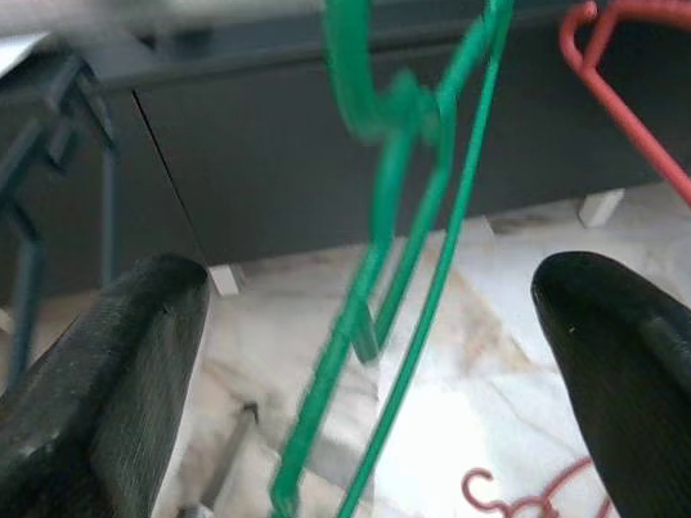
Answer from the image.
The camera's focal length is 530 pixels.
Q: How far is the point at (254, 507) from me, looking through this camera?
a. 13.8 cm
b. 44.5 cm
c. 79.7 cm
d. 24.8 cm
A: c
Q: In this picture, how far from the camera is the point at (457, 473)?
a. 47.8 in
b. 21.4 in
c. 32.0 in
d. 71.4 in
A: c
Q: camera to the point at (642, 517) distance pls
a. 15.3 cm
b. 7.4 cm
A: b
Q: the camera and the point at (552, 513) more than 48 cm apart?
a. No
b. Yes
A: b
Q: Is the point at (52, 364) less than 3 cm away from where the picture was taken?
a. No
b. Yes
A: a
